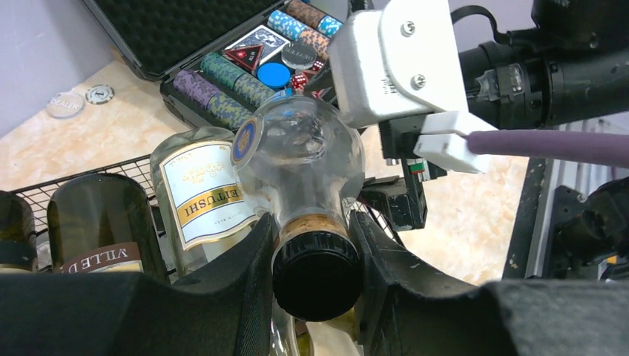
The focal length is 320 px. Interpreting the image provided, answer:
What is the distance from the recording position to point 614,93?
162mm

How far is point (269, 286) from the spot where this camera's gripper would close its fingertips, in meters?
0.051

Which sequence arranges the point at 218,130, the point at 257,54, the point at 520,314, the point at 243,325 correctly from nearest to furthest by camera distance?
the point at 520,314 < the point at 243,325 < the point at 218,130 < the point at 257,54

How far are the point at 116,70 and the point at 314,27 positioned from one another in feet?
1.139

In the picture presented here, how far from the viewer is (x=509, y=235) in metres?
0.476

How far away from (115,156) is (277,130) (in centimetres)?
38.4

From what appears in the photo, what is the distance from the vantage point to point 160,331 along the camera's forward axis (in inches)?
1.50

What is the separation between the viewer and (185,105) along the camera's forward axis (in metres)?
0.451

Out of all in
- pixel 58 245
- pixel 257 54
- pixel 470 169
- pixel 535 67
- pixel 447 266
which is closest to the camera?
pixel 470 169

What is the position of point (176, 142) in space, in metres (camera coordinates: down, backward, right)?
(-0.029, -0.265, -0.119)

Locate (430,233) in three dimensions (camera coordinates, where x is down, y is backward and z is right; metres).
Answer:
(0.080, -0.461, 0.160)

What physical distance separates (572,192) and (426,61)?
1.822 ft

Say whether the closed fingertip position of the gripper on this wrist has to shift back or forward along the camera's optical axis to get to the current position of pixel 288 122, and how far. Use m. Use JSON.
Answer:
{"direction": "forward", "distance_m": 0.035}

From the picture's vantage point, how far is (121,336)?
0.100 ft

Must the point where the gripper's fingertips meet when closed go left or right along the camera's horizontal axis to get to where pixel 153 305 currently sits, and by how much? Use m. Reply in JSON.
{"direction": "left", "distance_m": 0.019}

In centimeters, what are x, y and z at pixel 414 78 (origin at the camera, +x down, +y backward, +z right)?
(-3.6, -11.5, 3.4)

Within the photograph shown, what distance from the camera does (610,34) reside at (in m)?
0.141

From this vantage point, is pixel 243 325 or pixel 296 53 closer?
pixel 243 325

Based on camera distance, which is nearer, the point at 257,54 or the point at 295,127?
the point at 295,127

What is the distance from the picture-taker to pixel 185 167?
25.1 centimetres

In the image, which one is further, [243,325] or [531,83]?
[531,83]

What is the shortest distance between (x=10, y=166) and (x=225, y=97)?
0.303 meters

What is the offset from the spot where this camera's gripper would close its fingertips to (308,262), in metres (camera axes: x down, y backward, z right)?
(0.007, 0.048, -0.003)

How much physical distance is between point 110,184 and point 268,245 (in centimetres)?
21.5

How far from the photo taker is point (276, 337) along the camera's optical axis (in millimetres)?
219

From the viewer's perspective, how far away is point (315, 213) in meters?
0.124

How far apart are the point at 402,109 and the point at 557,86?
0.351 ft
